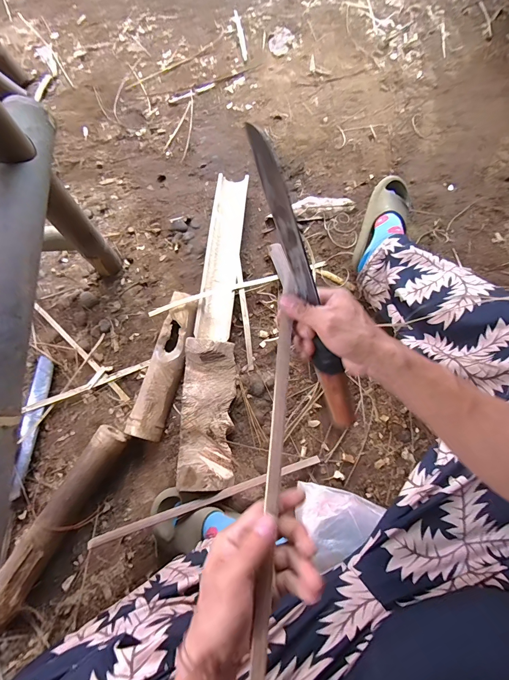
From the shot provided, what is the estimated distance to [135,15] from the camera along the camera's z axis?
1025 mm

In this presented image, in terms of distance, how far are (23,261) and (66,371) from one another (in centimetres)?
36.2

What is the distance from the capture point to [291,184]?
34.39 inches

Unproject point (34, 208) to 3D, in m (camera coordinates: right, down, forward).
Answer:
(-0.313, -0.187, 0.469)

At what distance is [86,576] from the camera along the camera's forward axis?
620 millimetres

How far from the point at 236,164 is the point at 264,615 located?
0.924 meters

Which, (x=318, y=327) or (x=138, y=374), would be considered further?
(x=138, y=374)

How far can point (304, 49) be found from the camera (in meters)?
0.992

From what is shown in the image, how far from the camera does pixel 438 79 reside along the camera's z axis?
0.940m

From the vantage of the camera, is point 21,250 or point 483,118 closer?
point 21,250

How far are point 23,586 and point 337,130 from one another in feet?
4.027

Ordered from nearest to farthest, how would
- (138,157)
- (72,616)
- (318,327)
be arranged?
1. (318,327)
2. (72,616)
3. (138,157)

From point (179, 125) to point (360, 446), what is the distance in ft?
3.106

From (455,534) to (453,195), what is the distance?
80.6 centimetres

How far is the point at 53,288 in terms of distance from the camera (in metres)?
0.764

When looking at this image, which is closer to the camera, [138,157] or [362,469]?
[362,469]

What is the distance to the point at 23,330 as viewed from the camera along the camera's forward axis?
41.6cm

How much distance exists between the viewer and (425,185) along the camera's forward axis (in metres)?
0.864

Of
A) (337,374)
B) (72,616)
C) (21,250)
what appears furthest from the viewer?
(72,616)

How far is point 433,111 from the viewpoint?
0.913 m

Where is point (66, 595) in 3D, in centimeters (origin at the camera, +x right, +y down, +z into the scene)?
(-34.8, 47.2, 60.9)

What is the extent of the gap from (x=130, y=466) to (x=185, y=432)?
5.56 inches

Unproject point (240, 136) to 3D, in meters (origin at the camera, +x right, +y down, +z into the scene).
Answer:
(-0.037, -0.552, 0.898)
